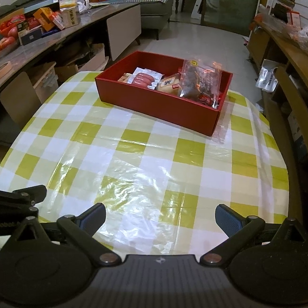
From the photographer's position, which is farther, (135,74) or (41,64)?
(41,64)

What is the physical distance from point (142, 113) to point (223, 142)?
184 millimetres

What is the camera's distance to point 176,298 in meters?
0.035

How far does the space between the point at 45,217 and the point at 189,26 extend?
237.0 cm

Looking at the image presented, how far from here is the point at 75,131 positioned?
0.359m

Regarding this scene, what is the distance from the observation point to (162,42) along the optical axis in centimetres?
132.4

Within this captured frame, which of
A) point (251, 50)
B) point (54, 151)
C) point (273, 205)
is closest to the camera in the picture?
point (273, 205)

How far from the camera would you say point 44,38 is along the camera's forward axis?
19.52 inches

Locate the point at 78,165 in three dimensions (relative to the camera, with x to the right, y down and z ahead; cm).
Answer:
(-14.1, 2.0, 31.1)

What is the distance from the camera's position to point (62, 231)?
0.236 ft

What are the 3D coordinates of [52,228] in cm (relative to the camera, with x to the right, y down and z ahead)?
(-5.3, 3.7, 7.4)

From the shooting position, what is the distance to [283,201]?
27.1 cm

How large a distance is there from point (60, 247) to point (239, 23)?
2690 millimetres

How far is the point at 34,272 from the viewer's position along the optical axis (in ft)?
0.122

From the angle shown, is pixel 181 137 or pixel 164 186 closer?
pixel 164 186

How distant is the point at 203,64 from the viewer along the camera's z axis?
1.123 ft

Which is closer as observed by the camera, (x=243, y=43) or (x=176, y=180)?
(x=176, y=180)

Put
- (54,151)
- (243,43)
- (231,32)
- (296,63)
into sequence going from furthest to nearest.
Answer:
(231,32)
(243,43)
(296,63)
(54,151)

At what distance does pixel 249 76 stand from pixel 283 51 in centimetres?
58.1

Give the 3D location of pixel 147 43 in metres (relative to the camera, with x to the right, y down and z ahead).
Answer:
(-0.064, -0.963, 1.313)

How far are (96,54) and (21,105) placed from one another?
50.6 cm

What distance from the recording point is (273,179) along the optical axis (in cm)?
30.0

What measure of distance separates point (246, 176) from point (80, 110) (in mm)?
393
